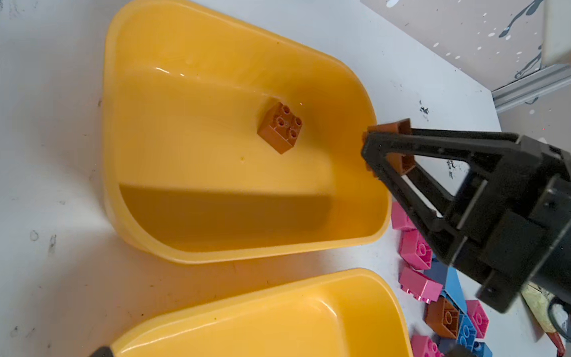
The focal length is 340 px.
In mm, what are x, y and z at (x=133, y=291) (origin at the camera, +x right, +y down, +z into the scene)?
(-100, 69, 220)

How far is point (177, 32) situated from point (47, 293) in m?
0.18

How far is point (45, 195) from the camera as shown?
20.3cm

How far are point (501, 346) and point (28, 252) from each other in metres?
0.59

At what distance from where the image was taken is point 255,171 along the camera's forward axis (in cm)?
30.3

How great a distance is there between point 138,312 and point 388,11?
0.56m

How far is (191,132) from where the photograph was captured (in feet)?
0.90

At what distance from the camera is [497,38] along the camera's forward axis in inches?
25.88

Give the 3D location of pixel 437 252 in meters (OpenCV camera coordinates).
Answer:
(0.083, 0.038, 0.187)

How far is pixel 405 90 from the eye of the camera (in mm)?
536

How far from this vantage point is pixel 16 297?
0.18 m

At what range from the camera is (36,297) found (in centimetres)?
18.9

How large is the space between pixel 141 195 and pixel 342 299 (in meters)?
0.19

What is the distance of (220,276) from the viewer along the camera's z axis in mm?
260

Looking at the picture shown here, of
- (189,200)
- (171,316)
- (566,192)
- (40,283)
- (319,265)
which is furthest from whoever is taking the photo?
(319,265)

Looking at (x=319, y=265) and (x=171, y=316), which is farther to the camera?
(x=319, y=265)

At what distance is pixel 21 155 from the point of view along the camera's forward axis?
200 millimetres

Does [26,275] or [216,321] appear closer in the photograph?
[26,275]

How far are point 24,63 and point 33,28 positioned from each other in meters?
0.03

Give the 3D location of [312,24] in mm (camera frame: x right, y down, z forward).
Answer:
(34, -183, 424)

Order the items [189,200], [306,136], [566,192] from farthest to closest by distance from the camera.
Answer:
[306,136] → [189,200] → [566,192]

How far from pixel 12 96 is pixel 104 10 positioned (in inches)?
3.77

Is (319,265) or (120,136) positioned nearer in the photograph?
(120,136)
